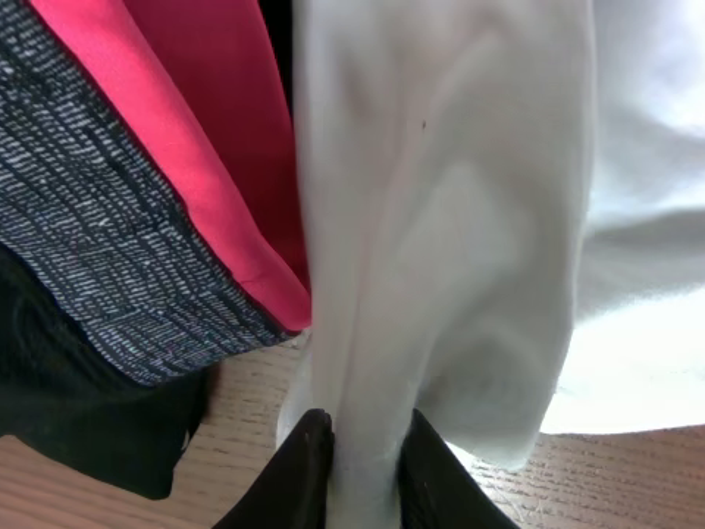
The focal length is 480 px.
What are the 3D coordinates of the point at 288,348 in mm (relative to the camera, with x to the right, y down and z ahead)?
(-21, 28, 160)

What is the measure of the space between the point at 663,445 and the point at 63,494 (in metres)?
0.223

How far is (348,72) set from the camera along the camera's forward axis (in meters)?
0.120

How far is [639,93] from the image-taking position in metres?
0.123

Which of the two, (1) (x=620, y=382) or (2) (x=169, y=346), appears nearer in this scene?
(2) (x=169, y=346)

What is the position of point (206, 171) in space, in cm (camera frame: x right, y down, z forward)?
(-2.4, -1.6, 8.0)

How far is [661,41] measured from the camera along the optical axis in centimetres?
11.8

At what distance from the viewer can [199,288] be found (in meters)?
0.090

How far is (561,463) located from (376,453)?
10.1 centimetres

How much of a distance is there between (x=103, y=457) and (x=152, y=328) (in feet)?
0.233

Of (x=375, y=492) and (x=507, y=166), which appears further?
(x=507, y=166)

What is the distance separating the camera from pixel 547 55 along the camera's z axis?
120 mm

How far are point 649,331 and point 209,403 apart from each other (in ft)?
0.477

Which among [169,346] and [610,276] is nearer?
[169,346]

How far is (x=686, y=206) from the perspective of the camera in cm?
12.8

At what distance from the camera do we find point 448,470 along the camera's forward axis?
0.066 m

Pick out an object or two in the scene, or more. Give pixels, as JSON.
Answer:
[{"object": "T-shirt", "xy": [448, 265]}]

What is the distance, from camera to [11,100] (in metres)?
0.066
